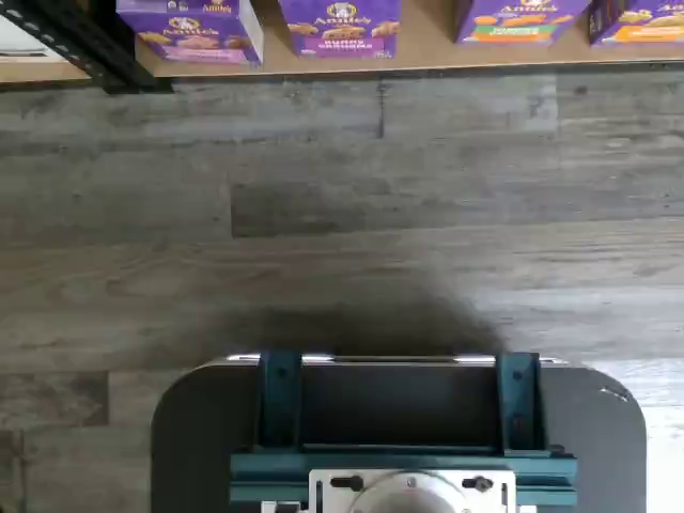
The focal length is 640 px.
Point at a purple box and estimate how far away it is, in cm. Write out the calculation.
Location: (191, 30)
Opposite edges: (135, 32), (261, 32)
Span in pixels = 261 - 135 = 126 px
Real span: about 15.9 cm
Depth = focal length * real span / span in pixels = 640 * 15.9 / 126 = 80.8 cm
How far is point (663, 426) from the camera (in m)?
0.97
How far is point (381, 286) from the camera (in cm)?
98.5
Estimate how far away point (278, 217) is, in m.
0.99
